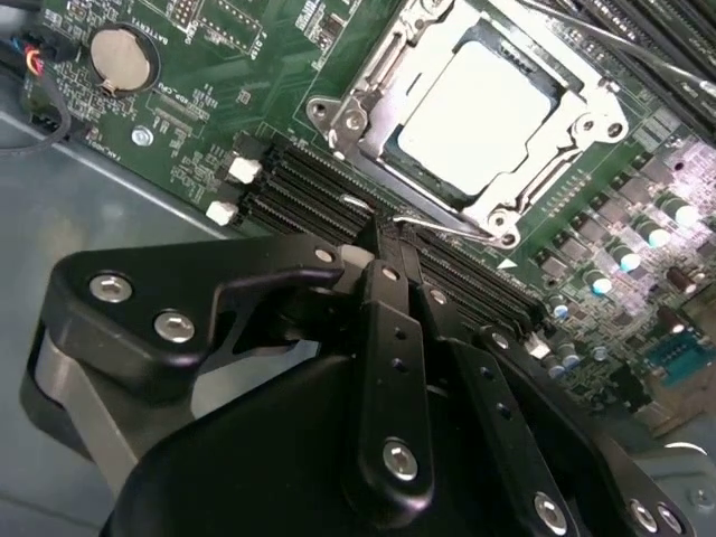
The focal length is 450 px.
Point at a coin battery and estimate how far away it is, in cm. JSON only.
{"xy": [121, 57], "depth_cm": 15.0}
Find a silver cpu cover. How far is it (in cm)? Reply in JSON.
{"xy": [375, 100], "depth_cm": 15.5}
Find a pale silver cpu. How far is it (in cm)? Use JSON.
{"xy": [477, 111], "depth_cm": 15.3}
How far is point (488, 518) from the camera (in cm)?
6.7
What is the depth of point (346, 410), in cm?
7.5
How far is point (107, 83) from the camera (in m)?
0.15
